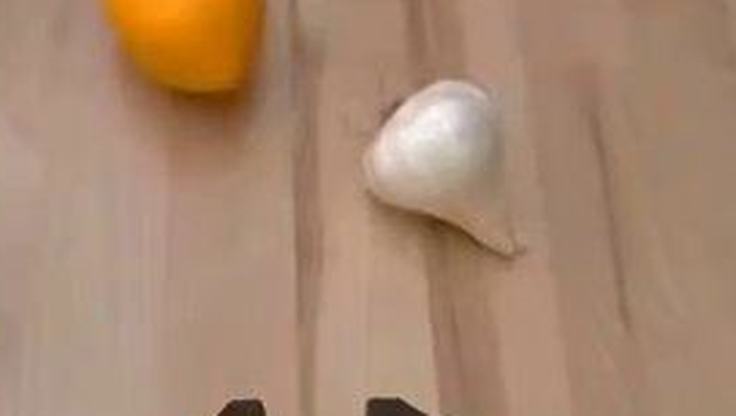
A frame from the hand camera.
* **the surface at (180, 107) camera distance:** 33.5 centimetres.
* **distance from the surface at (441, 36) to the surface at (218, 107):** 9.8 centimetres.
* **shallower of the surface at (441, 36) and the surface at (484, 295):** The surface at (484, 295).
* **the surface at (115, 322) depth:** 29.0 centimetres.
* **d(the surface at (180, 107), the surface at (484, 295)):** 13.3 centimetres.
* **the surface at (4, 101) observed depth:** 32.2 centimetres.
